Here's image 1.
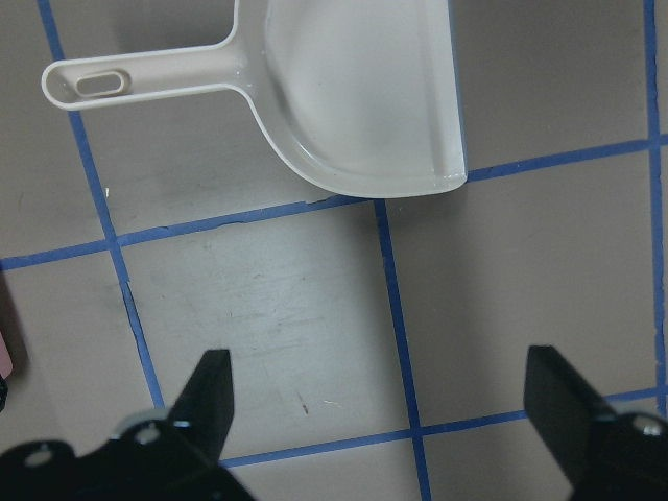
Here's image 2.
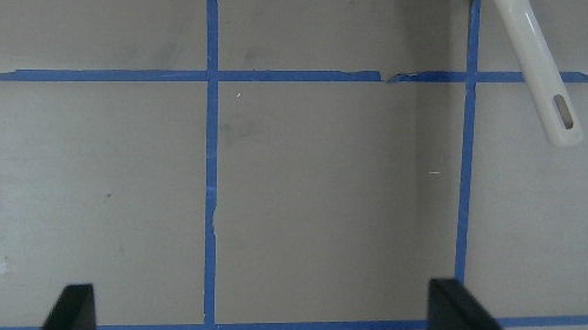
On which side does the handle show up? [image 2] right
